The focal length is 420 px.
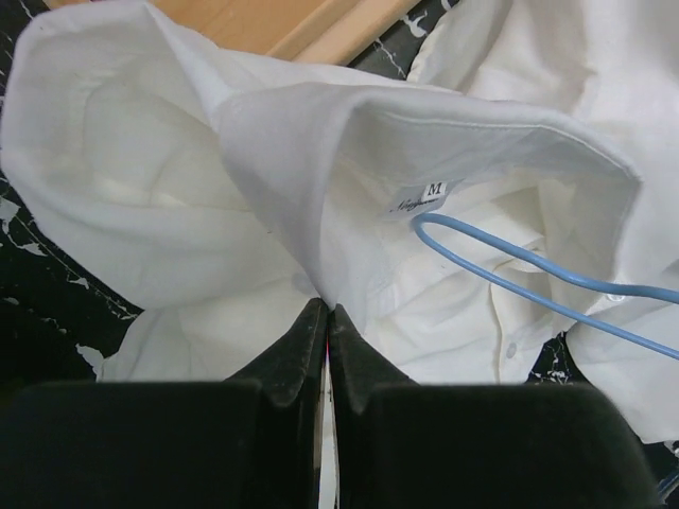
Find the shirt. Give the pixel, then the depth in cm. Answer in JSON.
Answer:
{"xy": [212, 202], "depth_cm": 19.2}

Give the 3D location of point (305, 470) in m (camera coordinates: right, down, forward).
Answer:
(-0.004, 0.032, 0.062)

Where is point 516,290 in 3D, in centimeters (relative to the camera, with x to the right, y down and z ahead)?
(11.5, 2.0, 25.9)

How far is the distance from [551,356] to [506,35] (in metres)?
0.234

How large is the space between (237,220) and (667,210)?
0.230 m

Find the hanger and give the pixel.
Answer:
[547,268]

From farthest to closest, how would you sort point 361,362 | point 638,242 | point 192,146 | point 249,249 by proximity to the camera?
point 638,242
point 249,249
point 192,146
point 361,362

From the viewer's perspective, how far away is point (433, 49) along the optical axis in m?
0.260

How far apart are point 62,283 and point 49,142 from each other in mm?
126

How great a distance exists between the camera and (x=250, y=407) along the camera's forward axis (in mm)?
35

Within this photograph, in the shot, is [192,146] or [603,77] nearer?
[192,146]

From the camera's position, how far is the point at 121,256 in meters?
0.187

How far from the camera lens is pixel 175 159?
187 millimetres

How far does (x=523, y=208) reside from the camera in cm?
24.7

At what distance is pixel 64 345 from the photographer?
0.873 ft

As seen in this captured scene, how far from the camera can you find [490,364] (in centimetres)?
28.5

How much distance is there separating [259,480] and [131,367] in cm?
23.6

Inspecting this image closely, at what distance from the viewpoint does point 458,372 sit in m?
0.281

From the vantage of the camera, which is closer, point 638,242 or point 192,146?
point 192,146
